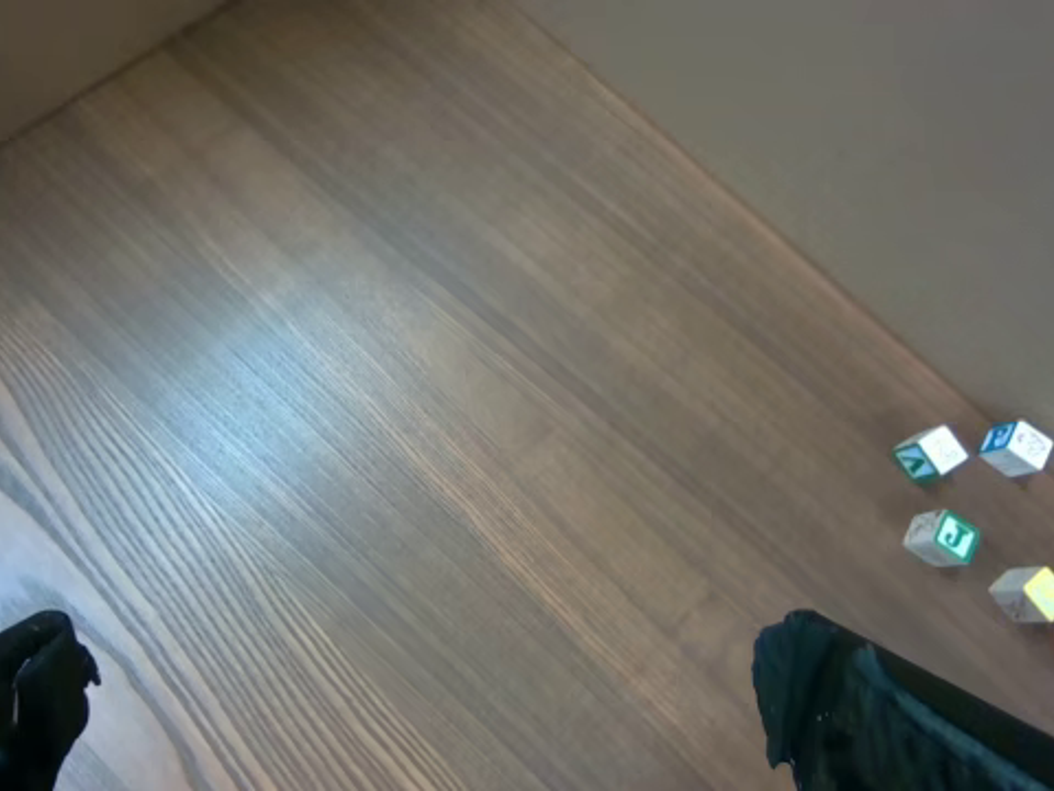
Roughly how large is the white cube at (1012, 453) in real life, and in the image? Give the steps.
Physical size ≈ 4.2 cm
Edge pixels: (1001, 471), (1031, 426)
Apparent size = √((1031 − 1001)² + (471 − 426)²) = 54 px
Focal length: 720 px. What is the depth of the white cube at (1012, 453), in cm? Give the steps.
Depth = focal length × physical size ÷ apparent size = 720 × 4.2 ÷ 54 = 56.0 cm
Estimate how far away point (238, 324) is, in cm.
54.8
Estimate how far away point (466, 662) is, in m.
0.487
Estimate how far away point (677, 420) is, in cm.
56.2
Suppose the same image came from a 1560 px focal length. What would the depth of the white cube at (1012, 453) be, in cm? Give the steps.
Depth = focal length × physical size ÷ apparent size = 1560 × 4.2 ÷ 54 = 121.3 cm
